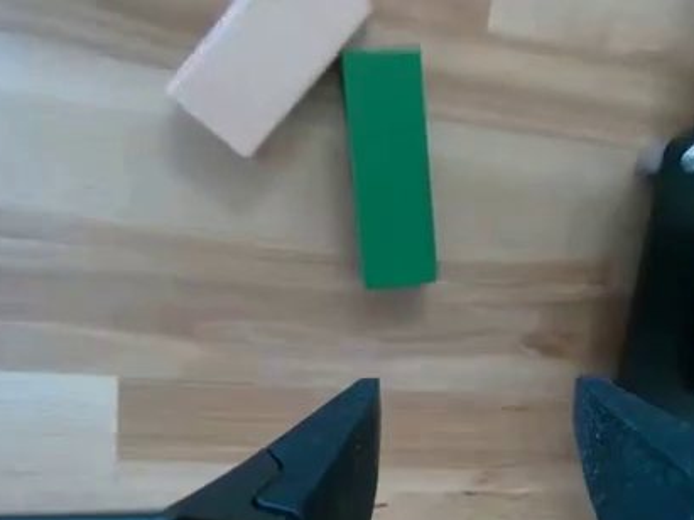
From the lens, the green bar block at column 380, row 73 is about 7 in away.
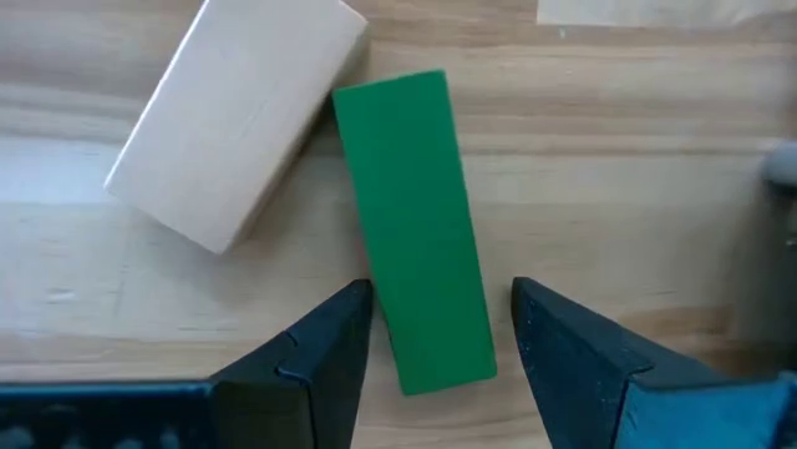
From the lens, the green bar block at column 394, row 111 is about 3 in away.
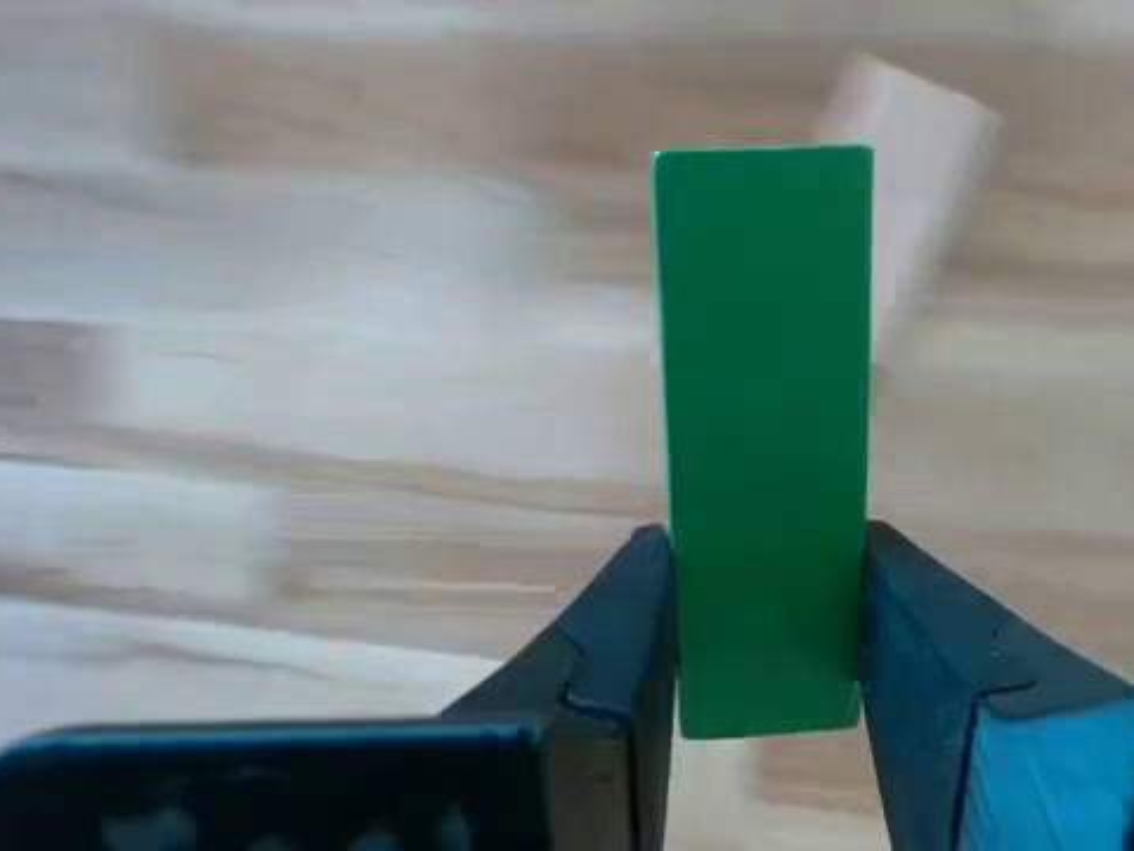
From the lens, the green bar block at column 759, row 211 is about 3 in away.
